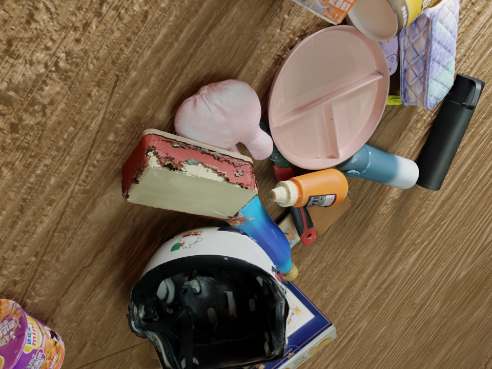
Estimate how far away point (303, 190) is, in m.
0.731
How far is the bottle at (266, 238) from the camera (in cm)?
78.1
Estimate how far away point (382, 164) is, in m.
0.866
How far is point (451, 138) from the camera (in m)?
0.949
